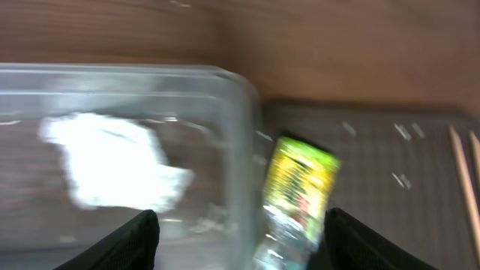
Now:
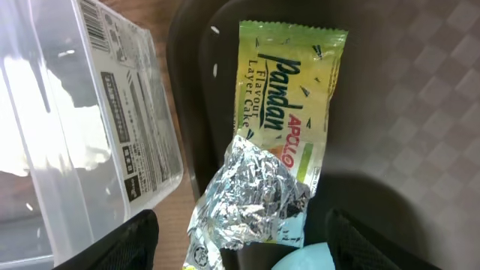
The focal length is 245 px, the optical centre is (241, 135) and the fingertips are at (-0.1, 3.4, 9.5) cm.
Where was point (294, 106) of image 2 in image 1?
[305, 192]
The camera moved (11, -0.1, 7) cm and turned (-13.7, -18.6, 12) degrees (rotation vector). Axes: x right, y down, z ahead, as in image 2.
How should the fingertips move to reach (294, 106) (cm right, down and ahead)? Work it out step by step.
In image 1: (305, 192)
Lens distortion: small
With the camera's turn undone = (305, 192) rotated by (13.7, 18.6, -12) degrees = (405, 111)
Shift in x = 405 − 294 = 111 px
Pixels from centre = 405 − 241 = 164 px
Depth = (focal length × move right − pixels from centre × move ahead) ÷ shift = (245 × 11 − 164 × 7) ÷ 111 = (2695 − 1148) ÷ 111 = 1547 ÷ 111 = 13.9 cm
Right of the camera = (x − centre x) × depth ÷ focal length = (294 − 241) × 13.9 ÷ 245 = 3.0 cm
Down from the camera = (y − centre y) × depth ÷ focal length = (106 − 135) × 13.9 ÷ 245 = -1.6 cm
Offset = (right, down, depth) − fingertips = (3.0, -1.6, 13.9) − (-0.1, 3.4, 9.5) = (3.1, -5.0, 4.4) cm
Would the fingertips close on that exact spot? no
